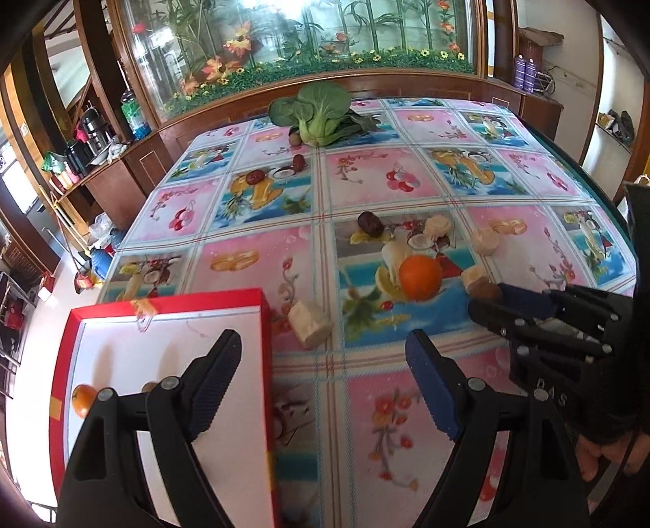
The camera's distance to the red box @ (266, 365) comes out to 15.1 centimetres.
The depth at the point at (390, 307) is 18.4 centimetres.
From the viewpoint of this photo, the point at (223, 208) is 29.7 centimetres away.
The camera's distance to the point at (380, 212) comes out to 24.8 centimetres.
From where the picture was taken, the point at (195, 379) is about 7.3 centimetres away.
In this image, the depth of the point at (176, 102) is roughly 93.8 centimetres.
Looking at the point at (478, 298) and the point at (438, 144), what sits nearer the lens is the point at (478, 298).
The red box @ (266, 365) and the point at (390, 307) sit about 10.0 centimetres from each other.
